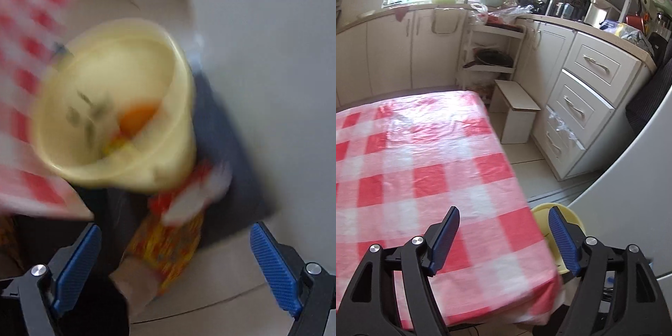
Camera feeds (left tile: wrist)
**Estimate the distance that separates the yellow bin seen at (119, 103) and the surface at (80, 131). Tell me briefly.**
Around 0.079 metres.

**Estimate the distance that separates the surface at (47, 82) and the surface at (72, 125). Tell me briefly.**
Around 0.081 metres.

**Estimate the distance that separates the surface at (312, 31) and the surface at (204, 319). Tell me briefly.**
Around 0.444 metres.

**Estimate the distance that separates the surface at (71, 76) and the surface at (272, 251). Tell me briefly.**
Around 0.312 metres.

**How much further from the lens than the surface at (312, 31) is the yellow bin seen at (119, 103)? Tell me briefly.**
My estimate is 0.248 metres.

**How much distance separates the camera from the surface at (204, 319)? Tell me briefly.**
Roughly 0.330 metres from the viewpoint.

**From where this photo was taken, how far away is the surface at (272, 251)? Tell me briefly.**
0.084 metres.

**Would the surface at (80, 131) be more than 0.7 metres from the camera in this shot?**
No.

